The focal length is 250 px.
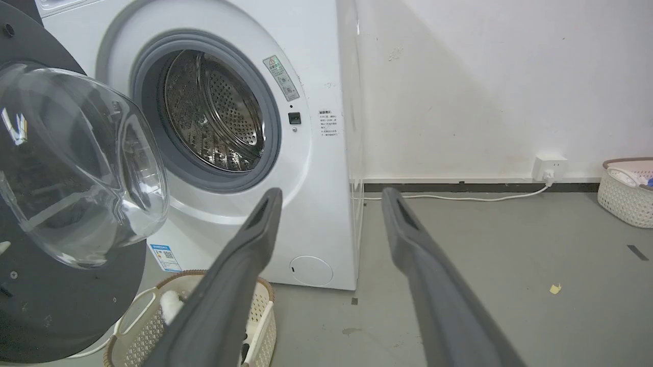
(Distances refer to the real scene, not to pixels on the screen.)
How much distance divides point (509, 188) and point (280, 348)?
0.990 meters

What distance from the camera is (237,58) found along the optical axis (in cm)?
43.8

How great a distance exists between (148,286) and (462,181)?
3.838 feet

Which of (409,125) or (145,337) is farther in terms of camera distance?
(409,125)

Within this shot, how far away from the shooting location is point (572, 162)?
895mm

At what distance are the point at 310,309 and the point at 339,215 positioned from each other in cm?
29.1

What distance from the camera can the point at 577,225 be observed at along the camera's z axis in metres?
0.787

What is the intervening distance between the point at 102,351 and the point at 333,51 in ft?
2.826

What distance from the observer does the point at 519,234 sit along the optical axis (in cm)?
79.4

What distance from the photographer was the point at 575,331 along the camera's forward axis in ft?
1.691

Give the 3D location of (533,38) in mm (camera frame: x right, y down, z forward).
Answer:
(641, -437, 744)

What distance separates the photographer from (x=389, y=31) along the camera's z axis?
2.656 feet

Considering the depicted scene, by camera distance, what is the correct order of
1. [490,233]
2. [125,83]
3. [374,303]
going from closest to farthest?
[125,83], [374,303], [490,233]

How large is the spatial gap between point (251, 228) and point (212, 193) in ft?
1.868

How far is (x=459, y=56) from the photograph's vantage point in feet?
2.652

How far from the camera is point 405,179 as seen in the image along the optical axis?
1049mm

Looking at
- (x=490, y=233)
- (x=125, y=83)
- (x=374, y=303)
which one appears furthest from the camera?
(x=490, y=233)

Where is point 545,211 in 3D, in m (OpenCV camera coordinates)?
(0.779, 0.112, 0.868)

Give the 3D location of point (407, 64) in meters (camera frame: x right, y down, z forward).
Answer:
(0.277, -0.393, 0.847)

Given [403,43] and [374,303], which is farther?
[403,43]

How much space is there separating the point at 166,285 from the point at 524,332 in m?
0.815

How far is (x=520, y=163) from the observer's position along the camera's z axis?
93.4 centimetres

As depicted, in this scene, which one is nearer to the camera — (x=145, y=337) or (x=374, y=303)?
(x=145, y=337)
